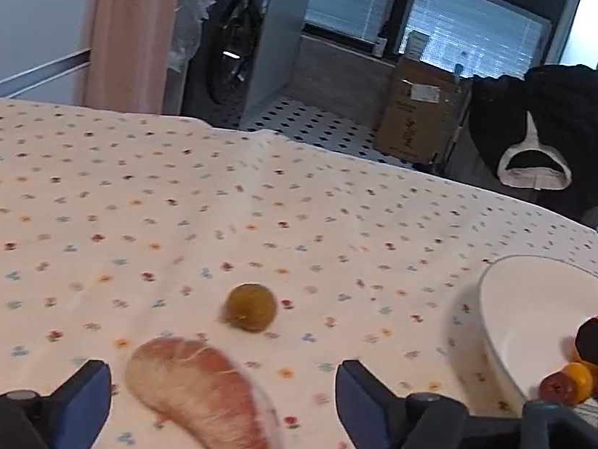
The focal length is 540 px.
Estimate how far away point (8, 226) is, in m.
0.334
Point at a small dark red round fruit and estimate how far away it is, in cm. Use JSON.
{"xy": [556, 388], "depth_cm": 27.5}
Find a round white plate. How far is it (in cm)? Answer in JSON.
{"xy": [535, 303], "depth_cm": 35.1}
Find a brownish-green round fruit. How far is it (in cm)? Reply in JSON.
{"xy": [249, 309], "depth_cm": 29.6}
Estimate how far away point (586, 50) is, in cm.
175.7
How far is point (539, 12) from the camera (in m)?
2.177
